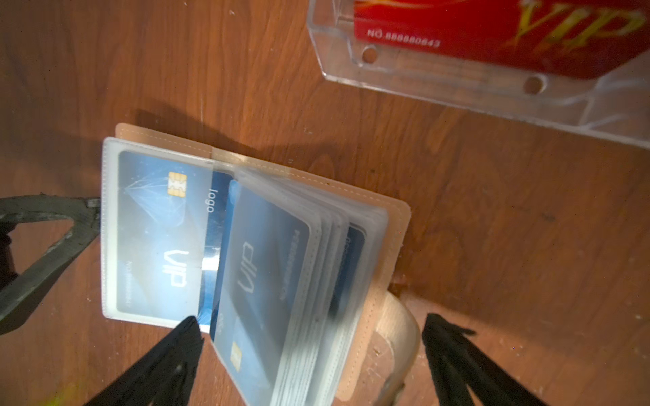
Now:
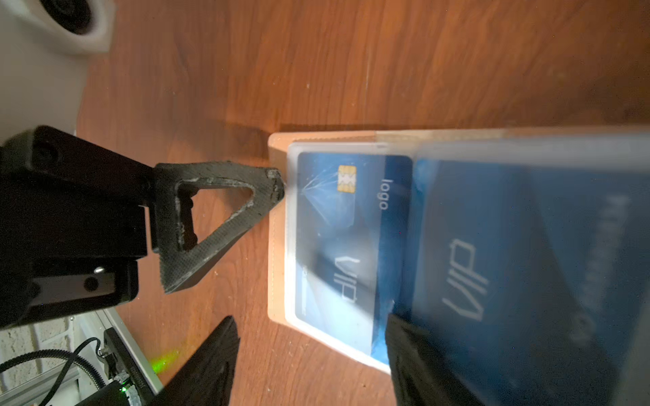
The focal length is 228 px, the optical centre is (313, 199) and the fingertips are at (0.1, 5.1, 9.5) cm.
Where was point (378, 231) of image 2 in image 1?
[205, 229]
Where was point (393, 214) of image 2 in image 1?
[218, 217]
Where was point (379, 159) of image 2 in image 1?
[207, 172]
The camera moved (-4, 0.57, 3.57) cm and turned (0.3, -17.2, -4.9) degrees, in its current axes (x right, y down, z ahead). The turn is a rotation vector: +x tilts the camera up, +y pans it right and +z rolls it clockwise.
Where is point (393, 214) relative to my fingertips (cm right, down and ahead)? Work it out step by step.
In image 1: (218, 217)
Lens distortion: small
Without the rotation = (218, 217) rotated by (-0.3, 17.2, 4.9) degrees = (290, 212)
Disparity in x = 290 − 393 = -103 px
Pixels from centre = 290 − 313 = -23 px
Depth = (focal length × move right − pixels from centre × move ahead) / disparity = (228 × (-4) − (-23) × 3.57) / (-103) = (-912 − (-82.11)) / (-103) = -829.89 / (-103) = 8.1 cm
Right of the camera = (x − centre x) × depth / focal length = (393 − 313) × 8.1 / 228 = 2.8 cm
Down from the camera = (y − centre y) × depth / focal length = (214 − 199) × 8.1 / 228 = 0.5 cm
Offset = (right, down, depth) − fingertips = (2.8, 0.5, 8.1) − (0.1, 5.1, 9.5) = (2.7, -4.6, -1.4) cm
Between the fingers? no
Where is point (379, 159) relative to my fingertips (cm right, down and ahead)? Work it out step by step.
In image 1: (207, 172)
Lens distortion: small
Without the rotation = (207, 172) rotated by (-0.3, 17.2, 4.9) degrees = (284, 170)
Disparity in x = 284 − 379 = -95 px
Pixels from centre = 284 − 313 = -29 px
Depth = (focal length × move right − pixels from centre × move ahead) / disparity = (228 × (-4) − (-29) × 3.57) / (-95) = (-912 − (-103.53)) / (-95) = -808.47 / (-95) = 8.5 cm
Right of the camera = (x − centre x) × depth / focal length = (379 − 313) × 8.5 / 228 = 2.5 cm
Down from the camera = (y − centre y) × depth / focal length = (159 − 199) × 8.5 / 228 = -1.5 cm
Offset = (right, down, depth) − fingertips = (2.5, -1.5, 8.5) − (0.1, 5.1, 9.5) = (2.4, -6.6, -1.0) cm
Between the fingers? no
